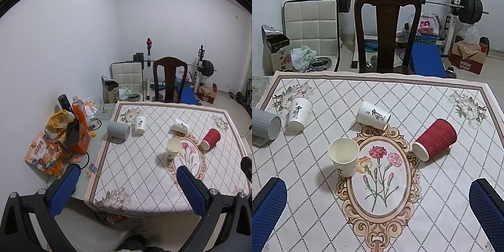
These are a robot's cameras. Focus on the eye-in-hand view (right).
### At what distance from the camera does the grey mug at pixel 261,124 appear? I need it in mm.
~576 mm

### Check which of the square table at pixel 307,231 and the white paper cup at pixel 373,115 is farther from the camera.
The white paper cup

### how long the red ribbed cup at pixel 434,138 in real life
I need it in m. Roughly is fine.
~0.13 m

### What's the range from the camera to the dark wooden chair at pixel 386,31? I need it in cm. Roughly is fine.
~136 cm

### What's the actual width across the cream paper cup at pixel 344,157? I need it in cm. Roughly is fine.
~7 cm

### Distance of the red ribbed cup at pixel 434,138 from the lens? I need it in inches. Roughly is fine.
~23 in

